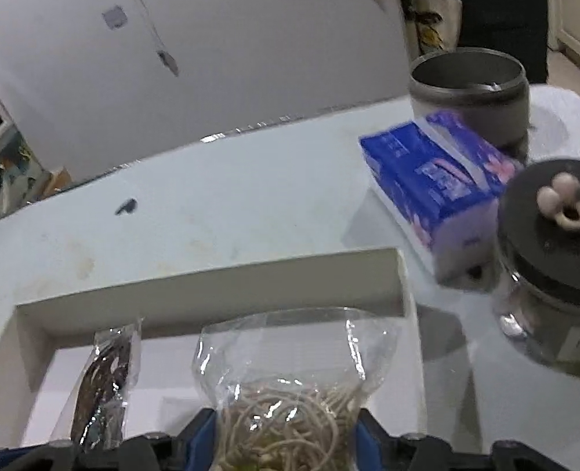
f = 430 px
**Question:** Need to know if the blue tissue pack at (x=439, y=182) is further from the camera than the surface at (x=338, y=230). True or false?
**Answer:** False

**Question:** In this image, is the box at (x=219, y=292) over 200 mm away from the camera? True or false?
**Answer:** True

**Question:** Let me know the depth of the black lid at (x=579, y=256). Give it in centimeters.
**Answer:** Approximately 17.3 cm.

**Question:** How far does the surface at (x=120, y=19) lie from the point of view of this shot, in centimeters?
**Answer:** Somewhere near 95.4 cm.

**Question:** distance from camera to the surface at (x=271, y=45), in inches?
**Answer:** About 39.9 in.

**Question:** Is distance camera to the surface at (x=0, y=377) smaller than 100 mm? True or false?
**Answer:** False

